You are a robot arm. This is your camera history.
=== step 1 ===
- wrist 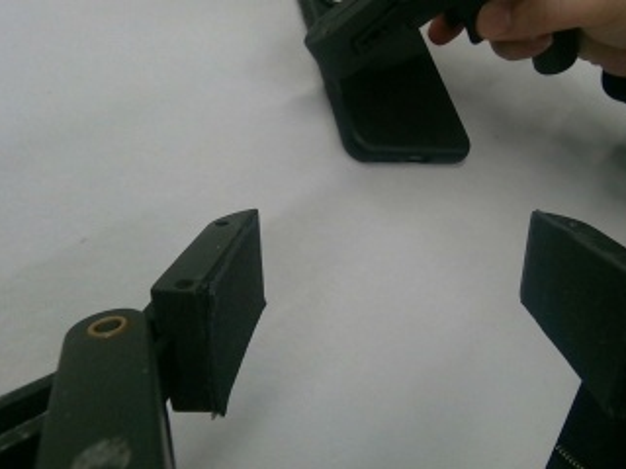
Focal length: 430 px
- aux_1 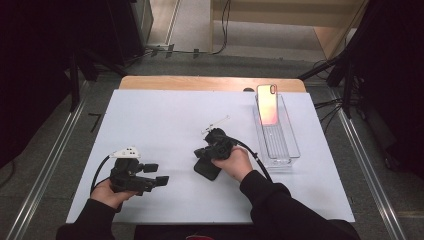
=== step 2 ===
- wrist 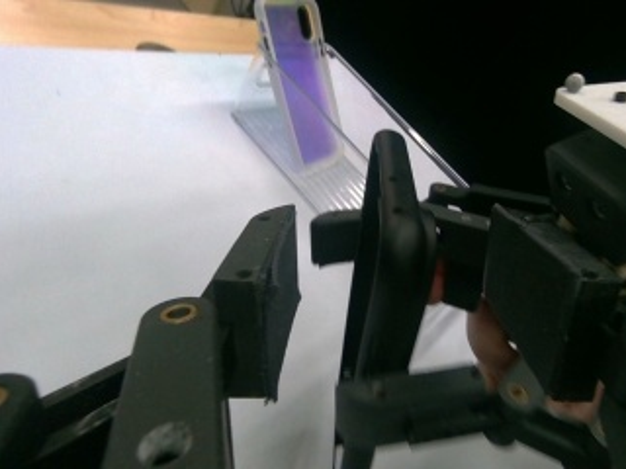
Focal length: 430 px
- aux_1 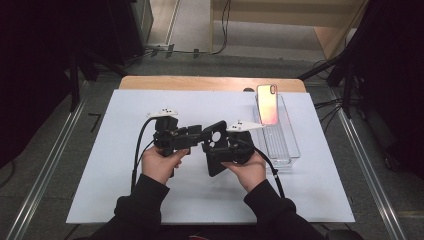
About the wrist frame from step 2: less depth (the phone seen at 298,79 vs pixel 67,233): Pixel 67,233.
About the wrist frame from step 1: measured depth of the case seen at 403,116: 22.3 centimeters.
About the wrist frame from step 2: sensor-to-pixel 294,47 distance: 37.3 centimeters.
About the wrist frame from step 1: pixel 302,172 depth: 19.8 centimeters.
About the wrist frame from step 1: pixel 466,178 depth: 23.3 centimeters.
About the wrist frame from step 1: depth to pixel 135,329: 7.0 centimeters.
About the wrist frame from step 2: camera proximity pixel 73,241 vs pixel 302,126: Pixel 73,241.
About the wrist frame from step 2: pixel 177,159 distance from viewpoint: 33.4 centimeters.
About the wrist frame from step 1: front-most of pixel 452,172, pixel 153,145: Pixel 153,145.
